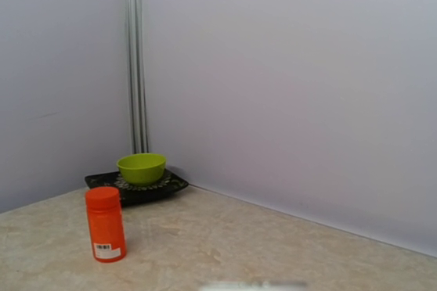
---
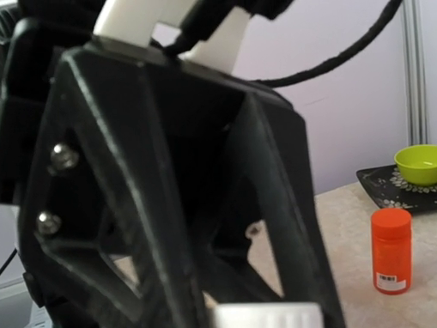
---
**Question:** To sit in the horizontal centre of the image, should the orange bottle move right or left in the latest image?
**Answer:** left

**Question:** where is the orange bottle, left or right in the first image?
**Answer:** left

